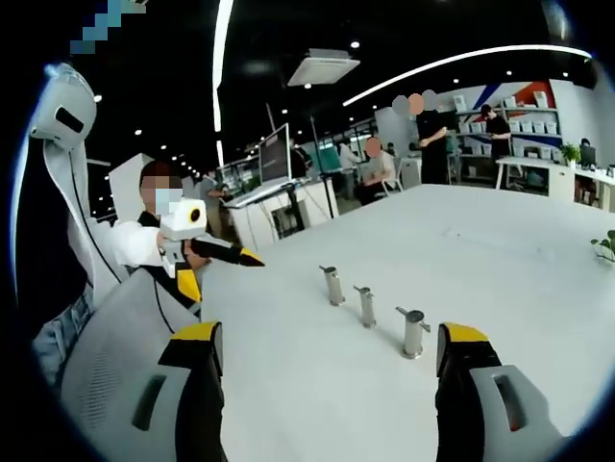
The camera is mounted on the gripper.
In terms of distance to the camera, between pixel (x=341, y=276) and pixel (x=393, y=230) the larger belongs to pixel (x=393, y=230).
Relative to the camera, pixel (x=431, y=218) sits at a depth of 570 mm.
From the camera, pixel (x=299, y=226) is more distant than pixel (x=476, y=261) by 763 mm.
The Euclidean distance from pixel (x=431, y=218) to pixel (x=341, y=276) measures 376 mm.
